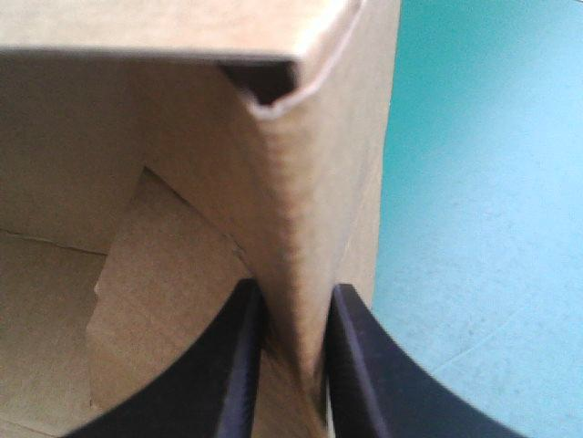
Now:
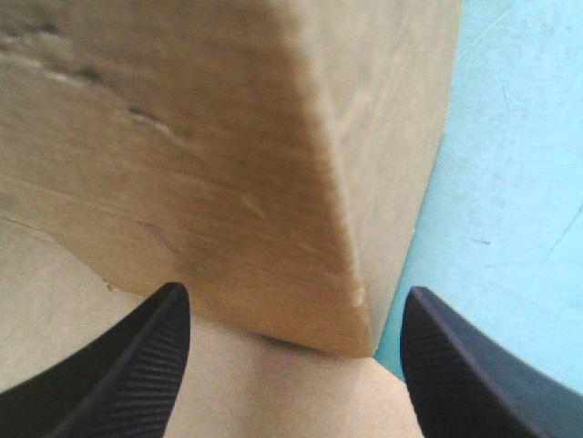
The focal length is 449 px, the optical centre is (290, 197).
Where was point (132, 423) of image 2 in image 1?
on the gripper
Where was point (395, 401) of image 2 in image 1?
out of view
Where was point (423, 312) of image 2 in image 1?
on the gripper
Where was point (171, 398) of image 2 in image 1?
on the gripper
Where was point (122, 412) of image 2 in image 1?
on the gripper
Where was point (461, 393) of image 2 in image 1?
on the gripper
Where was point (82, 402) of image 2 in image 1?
on the gripper
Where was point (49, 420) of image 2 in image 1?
on the gripper
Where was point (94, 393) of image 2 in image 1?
on the gripper
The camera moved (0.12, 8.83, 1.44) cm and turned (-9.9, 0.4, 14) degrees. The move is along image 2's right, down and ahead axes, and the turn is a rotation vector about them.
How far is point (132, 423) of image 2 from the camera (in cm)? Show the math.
In image 1: it moves with the camera, so can't triangulate
Depth ≈ 8.4 cm
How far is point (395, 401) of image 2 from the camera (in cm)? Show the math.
In image 1: out of view, so can't triangulate
Depth ≈ 16.2 cm
